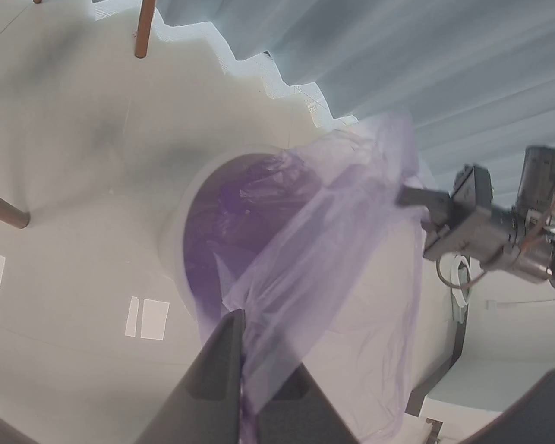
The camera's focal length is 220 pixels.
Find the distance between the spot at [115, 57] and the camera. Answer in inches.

Approximately 12.7 inches

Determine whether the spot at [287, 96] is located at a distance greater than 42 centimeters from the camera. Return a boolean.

True

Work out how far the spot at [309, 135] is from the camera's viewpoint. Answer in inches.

Approximately 25.7 inches

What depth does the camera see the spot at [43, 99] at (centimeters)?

Approximately 23.6 centimeters

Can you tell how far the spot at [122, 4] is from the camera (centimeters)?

Approximately 31.1 centimeters

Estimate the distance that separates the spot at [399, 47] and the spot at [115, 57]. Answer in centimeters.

Approximately 68.7 centimeters

